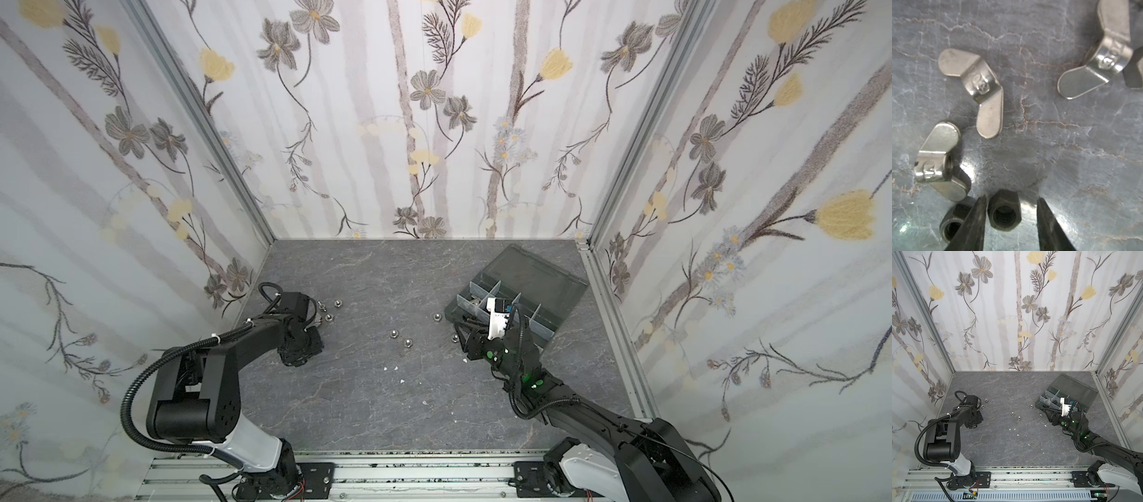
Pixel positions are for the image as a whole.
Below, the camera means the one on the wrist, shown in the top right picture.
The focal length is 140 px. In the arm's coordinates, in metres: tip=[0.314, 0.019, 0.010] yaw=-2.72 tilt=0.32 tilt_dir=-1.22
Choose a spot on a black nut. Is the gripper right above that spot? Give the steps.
Black nut: at (1005, 214)
Going straight down, the gripper lands at: (1010, 205)
Offset right in the picture ≈ -0.004 m
Offset up in the picture ≈ -0.007 m
Picture right, in the arm's axes = (cos(yaw), sin(yaw)) = (cos(-2.72), sin(-2.72)) = (-0.912, -0.409)
Picture up, in the arm's axes = (-sin(yaw), cos(yaw)) = (0.409, -0.912)
Move = offset right * picture right + offset up * picture up = -0.004 * (-0.912, -0.409) + (-0.007) * (0.409, -0.912) = (0.001, 0.008) m
Goal = tip + move = (0.314, 0.019) + (0.001, 0.008) = (0.315, 0.027) m
Length of the move = sqrt(0.001^2 + 0.008^2) = 0.008 m
Lined up (within 0.02 m)? 0.008 < 0.02, so yes
